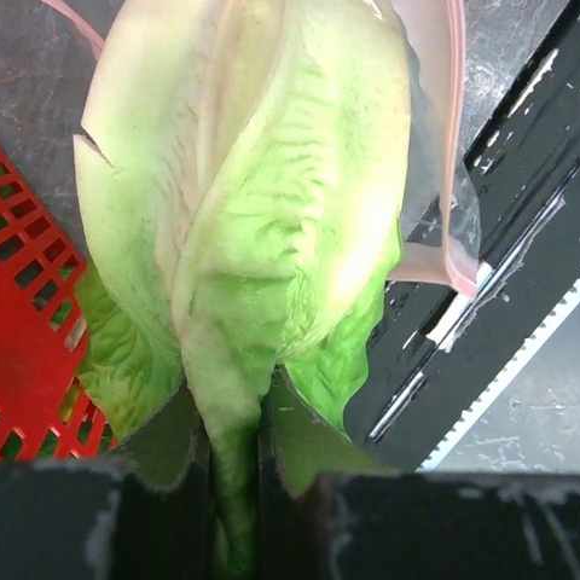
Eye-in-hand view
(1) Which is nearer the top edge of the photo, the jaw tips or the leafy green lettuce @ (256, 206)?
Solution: The leafy green lettuce @ (256, 206)
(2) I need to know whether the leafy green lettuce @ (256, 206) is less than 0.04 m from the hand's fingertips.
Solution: No
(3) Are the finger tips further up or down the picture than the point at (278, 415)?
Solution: Up
